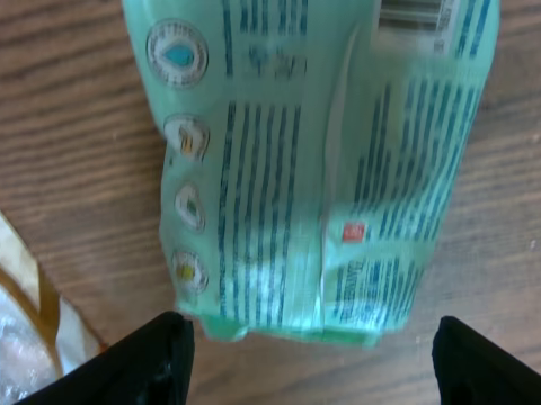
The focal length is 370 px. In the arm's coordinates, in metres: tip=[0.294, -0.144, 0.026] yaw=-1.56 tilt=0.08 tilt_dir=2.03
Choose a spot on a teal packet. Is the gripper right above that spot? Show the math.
Teal packet: pixel (313, 93)
Going straight down, the gripper lands at: (306, 317)
Offset right in the image ≈ 0.001 m
Offset up in the image ≈ 0.058 m
Image right, in the arm's axes = (cos(yaw), sin(yaw)) = (cos(-1.56), sin(-1.56)) = (0.011, -1.000)
Image up, in the arm's axes = (-sin(yaw), cos(yaw)) = (1.000, 0.011)
Move = offset right × image right + offset up × image up = 0.001 × (0.011, -1.000) + 0.058 × (1.000, 0.011) = (0.058, 0.000) m
Target = tip + move = (0.294, -0.144) + (0.058, 0.000) = (0.352, -0.144) m
Length of the move = √(0.058² + 0.000²) = 0.058 m
Lined up (within 0.02 m)? 0.058 ≥ 0.02, so no
